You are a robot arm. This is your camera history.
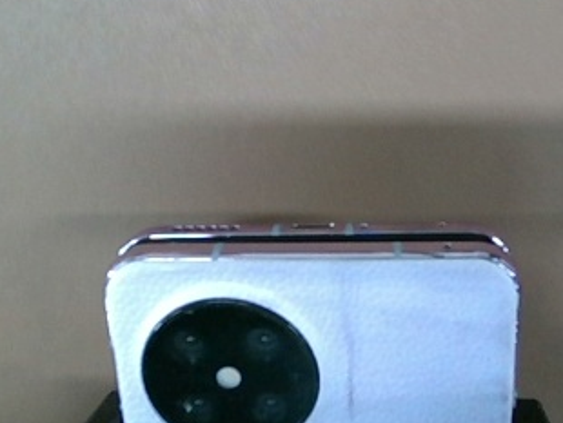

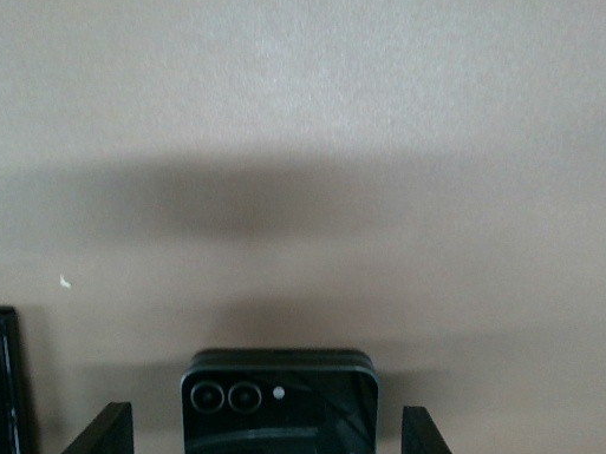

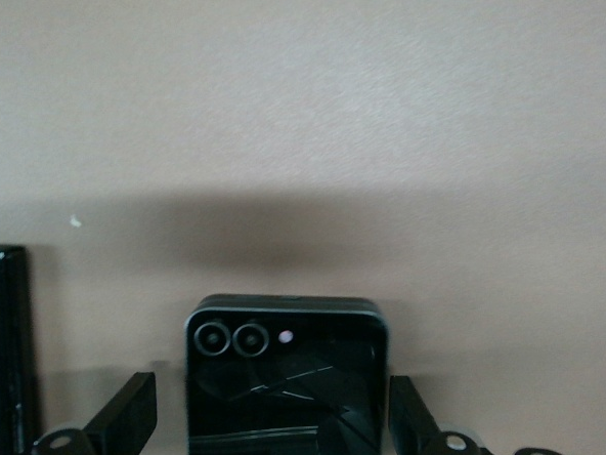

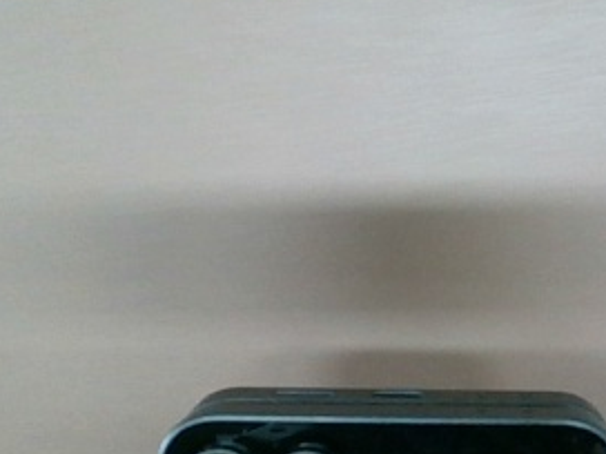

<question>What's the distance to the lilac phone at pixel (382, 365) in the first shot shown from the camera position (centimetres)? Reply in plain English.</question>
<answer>Close to 12.9 cm.</answer>
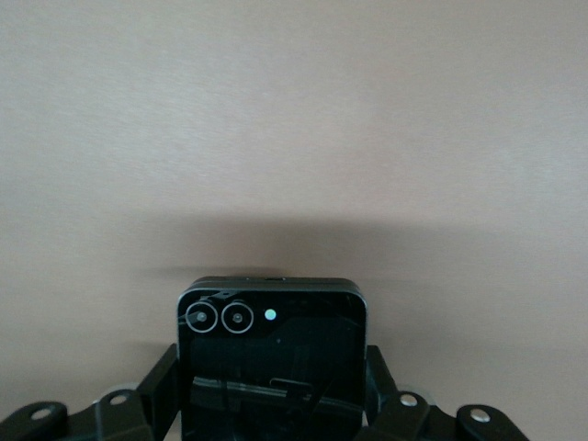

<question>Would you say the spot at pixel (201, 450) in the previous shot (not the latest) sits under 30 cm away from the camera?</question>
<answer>Yes.</answer>
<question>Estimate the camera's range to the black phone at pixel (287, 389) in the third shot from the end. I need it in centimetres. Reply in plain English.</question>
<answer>Roughly 13.9 cm from the viewpoint.</answer>
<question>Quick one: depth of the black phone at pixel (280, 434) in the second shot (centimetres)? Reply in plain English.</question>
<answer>That's 16.4 cm.</answer>
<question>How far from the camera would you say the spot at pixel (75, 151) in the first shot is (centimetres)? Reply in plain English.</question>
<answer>17.6 cm.</answer>
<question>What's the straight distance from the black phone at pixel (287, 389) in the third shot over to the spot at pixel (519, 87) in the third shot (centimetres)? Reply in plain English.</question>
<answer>It comes to 13.4 cm.</answer>
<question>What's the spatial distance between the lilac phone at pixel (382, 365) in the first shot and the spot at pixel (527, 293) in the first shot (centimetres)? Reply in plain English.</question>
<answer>It comes to 6.4 cm.</answer>
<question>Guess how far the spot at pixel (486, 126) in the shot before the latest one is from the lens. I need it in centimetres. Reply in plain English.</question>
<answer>20.4 cm from the camera.</answer>
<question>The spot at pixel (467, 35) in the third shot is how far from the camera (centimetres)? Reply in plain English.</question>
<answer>13.7 cm.</answer>
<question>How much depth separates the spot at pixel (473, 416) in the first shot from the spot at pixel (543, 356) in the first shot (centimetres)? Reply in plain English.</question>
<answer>Around 4.8 cm deeper.</answer>
